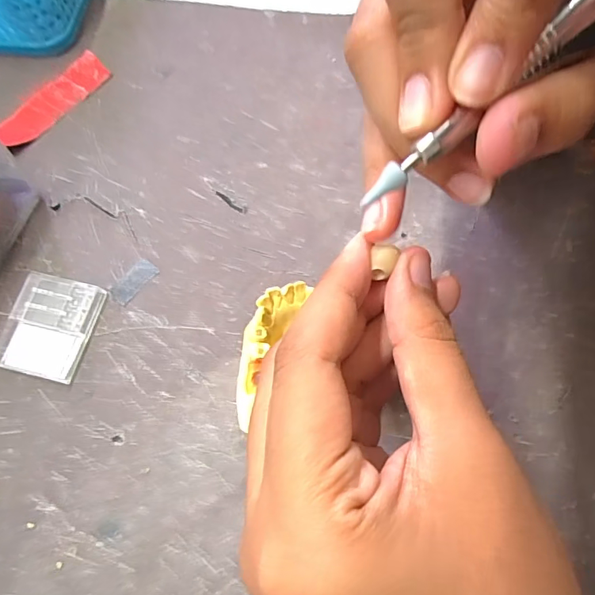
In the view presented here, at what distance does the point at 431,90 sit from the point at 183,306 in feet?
0.474

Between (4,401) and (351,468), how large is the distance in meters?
0.171

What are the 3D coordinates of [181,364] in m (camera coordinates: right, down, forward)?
(-0.050, 0.030, 0.199)

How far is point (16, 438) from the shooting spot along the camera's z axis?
19.1 cm

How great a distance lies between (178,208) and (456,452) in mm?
176

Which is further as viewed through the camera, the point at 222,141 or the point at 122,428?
the point at 222,141

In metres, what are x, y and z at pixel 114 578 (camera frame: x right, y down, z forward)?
(-0.069, 0.107, 0.170)

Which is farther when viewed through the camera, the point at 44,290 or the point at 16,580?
the point at 44,290

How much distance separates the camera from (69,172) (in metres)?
0.235

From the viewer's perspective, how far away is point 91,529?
0.583 feet

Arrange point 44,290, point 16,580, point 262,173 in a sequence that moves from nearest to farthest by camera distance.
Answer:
point 16,580
point 44,290
point 262,173

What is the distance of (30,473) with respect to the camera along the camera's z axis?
18.6 cm

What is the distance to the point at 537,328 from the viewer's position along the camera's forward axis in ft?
0.645

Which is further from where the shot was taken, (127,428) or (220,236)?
(220,236)

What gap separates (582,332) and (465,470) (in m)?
0.137

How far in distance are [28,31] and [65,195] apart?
0.304 ft

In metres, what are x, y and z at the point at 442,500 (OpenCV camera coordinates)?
(0.031, 0.043, 0.093)

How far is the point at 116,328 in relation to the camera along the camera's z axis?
0.678ft

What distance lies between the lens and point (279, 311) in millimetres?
181

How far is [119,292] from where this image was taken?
0.694ft

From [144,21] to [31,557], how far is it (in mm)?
273

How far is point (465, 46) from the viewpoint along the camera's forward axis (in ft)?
0.309

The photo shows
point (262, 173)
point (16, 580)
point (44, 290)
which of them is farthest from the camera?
point (262, 173)
